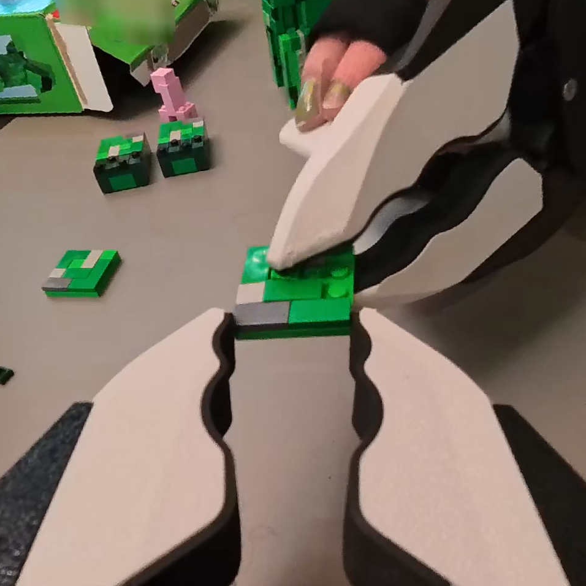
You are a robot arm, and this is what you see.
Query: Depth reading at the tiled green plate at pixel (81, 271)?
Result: 10.8 in
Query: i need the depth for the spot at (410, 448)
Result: 3.2 in
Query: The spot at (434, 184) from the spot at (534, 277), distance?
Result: 3.7 in
